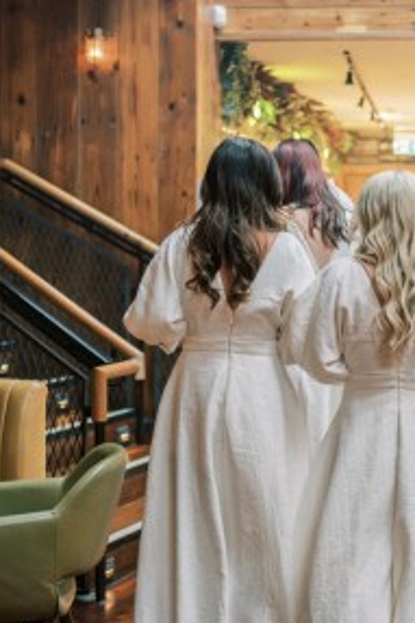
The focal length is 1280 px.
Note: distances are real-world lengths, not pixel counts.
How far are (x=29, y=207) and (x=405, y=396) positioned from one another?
16.5ft

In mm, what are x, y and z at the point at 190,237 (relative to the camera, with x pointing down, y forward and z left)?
(-203, 3498, 47)

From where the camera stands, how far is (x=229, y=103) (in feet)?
29.6

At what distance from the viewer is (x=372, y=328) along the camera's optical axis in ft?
10.7

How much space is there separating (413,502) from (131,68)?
207 inches

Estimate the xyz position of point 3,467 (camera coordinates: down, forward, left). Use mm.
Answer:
(503, 4161, 656)

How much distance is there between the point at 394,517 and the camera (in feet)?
10.8

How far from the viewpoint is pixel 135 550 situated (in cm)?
553

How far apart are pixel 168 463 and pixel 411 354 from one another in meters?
0.74

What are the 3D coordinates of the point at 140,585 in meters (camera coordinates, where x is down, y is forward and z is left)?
(0.74, 3.49, 0.18)

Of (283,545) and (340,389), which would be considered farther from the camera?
(340,389)

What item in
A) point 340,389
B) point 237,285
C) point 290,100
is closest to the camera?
point 237,285

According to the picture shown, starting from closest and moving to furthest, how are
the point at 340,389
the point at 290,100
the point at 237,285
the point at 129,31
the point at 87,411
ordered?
the point at 237,285 < the point at 340,389 < the point at 87,411 < the point at 129,31 < the point at 290,100

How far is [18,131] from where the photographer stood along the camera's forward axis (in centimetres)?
820

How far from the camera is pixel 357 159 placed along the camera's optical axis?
1878 cm

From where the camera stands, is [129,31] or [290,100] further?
[290,100]

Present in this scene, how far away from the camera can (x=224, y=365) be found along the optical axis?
3.48 metres

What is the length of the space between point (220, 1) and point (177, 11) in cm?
68

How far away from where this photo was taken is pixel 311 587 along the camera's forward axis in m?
3.29

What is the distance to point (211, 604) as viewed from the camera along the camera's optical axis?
3.48 m

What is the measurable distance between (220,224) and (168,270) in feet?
0.69

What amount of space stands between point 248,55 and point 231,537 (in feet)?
22.8
